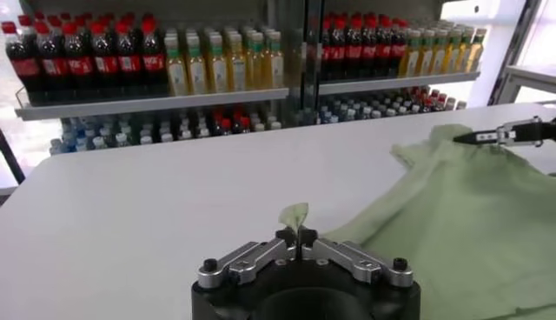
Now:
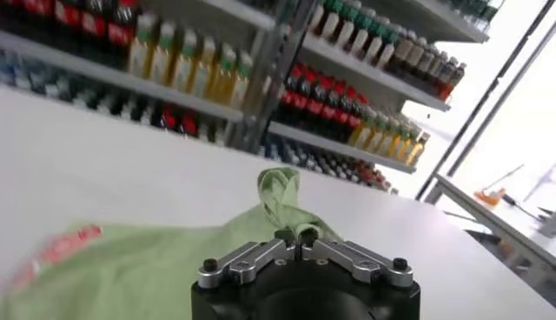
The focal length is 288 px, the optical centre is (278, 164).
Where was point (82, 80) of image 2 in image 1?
[135, 117]
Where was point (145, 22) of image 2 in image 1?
[171, 40]
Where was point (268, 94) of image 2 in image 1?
[308, 59]
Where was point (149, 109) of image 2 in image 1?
[202, 120]
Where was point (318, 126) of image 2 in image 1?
[363, 70]
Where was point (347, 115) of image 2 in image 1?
[390, 46]
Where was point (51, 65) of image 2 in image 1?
[107, 115]
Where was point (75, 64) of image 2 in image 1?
[130, 106]
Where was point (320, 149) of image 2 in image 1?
[369, 92]
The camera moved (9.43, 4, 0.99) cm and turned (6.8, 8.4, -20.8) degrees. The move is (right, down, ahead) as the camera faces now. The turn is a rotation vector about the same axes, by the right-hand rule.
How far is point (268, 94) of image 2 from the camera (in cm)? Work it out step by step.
In image 1: (308, 59)
Lens distortion: small
Without the rotation = (308, 59) rotated by (-6.8, -8.4, 20.8) degrees = (294, 106)
Disparity in x = 294 - 268 = 26 px
Pixels from centre = 294 - 278 = 16 px
Depth = (focal length * move right - pixels from centre * move ahead) / disparity = (288 * 9.43 - 16 * 0.99) / 26 = (2715.84 - 15.84) / 26 = 2700 / 26 = 103.8 cm
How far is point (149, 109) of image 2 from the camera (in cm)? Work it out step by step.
In image 1: (202, 120)
Lens distortion: small
Without the rotation = (202, 120) rotated by (-6.8, -8.4, 20.8) degrees = (173, 120)
Disparity in x = 173 - 149 = 24 px
Pixels from centre = 173 - 278 = -105 px
Depth = (focal length * move right - pixels from centre * move ahead) / disparity = (288 * 9.43 - (-105) * 0.99) / 24 = (2715.84 - (-103.95)) / 24 = 2819.79 / 24 = 117.5 cm
